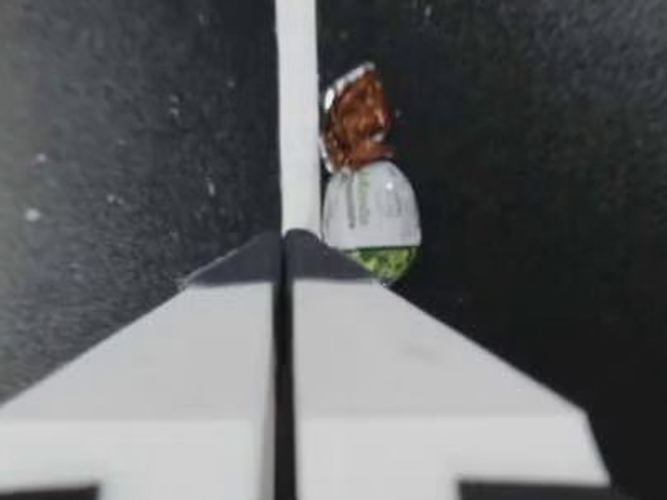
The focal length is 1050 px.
Report the point-to-point distance between the point at (367,200) and the point at (539,312). Measure in centimeters. Answer in a sentence.
Answer: It's about 4.4 cm.
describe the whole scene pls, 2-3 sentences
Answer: Two white gripper fingers with dark tips come in from the bottom and nearly meet in the middle. A straight white strip runs from the tips up to the top edge, and just right of it is a small wrapped-looking item with a crinkly brown and silver end, a white middle and a green patterned end. The background is a dark surface with light specks.
Tell me the distance from the viewpoint to the point at (331,5). Measure in centimeters. Tell me briefly.
Answer: About 23.5 cm.
Is it more than 10 cm from the camera to the point near (364,193)? Return a boolean.
Answer: True
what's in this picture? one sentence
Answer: A white gripper with dark tips, closed or nearly closed, over a dark speckled surface, with a thin white strip at its tips and a small shiny wrapped item in white, green and brown beside it.
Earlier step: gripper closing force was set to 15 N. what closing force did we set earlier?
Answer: 15 N
